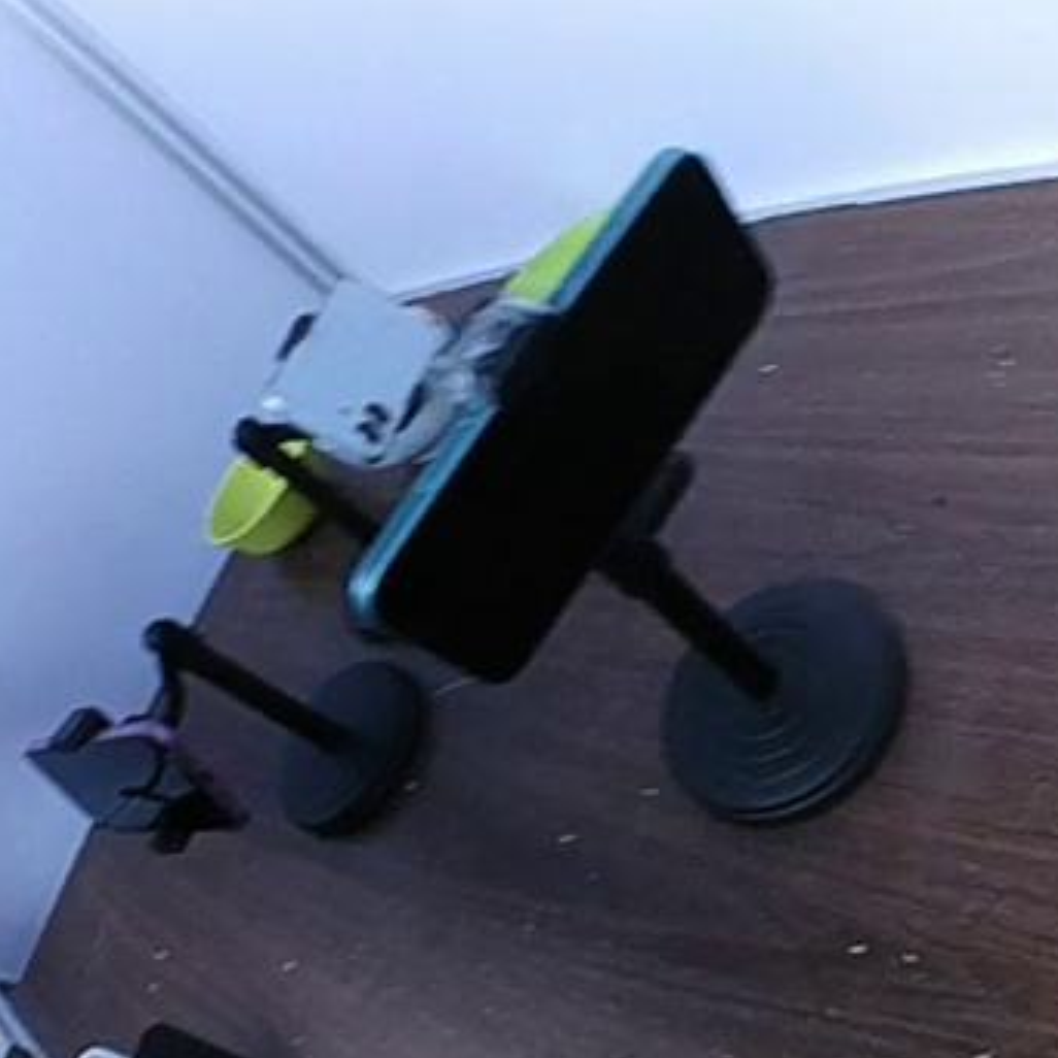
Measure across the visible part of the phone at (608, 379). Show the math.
Actual span: about 14.2 cm
Opposite edges: (419, 645), (728, 212)
Apparent span = sqrt((728 - 419)^2 + (645 - 212)^2) = 532 px
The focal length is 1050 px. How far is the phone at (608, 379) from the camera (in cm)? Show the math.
Distance from the camera = focal length * actual span / apparent span = 1050 * 14.2 / 532 = 28.0 cm
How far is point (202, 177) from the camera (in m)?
0.862
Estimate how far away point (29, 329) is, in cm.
77.5
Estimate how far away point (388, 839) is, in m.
0.562
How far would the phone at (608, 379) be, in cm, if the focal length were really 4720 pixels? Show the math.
Distance from the camera = focal length * actual span / apparent span = 4720 * 14.2 / 532 = 126.0 cm
